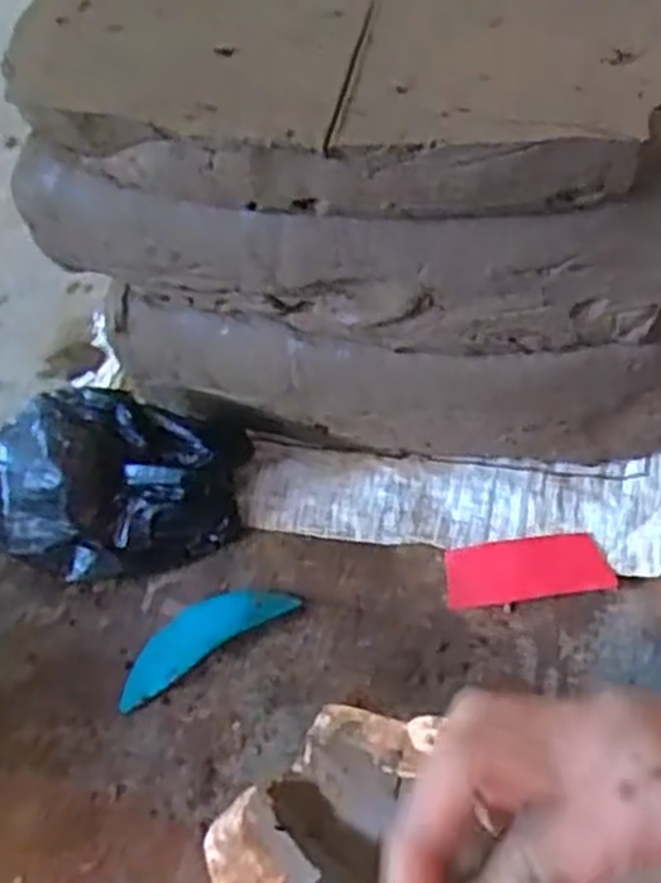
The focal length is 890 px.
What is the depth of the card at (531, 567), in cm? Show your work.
Endpoints: (445, 592), (613, 568)
True span ≈ 11.4 cm
Span in the image = sqrt((613 - 445)^2 + (592 - 568)^2) = 170 px
Distance from the camera = focal length * true span / span in the image = 890 * 11.4 / 170 = 59.7 cm
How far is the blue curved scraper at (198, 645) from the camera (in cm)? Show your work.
Endpoints: (119, 709), (299, 597)
True span ≈ 13.9 cm
Span in the image = sqrt((299 - 119)^2 + (709 - 597)^2) = 212 px
Distance from the camera = focal length * true span / span in the image = 890 * 13.9 / 212 = 58.4 cm
